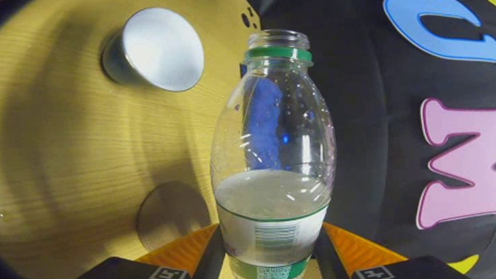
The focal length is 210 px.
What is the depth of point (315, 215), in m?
0.103
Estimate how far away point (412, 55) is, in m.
0.311
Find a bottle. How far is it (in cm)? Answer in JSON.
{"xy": [273, 143], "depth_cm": 8.9}
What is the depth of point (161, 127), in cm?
16.2
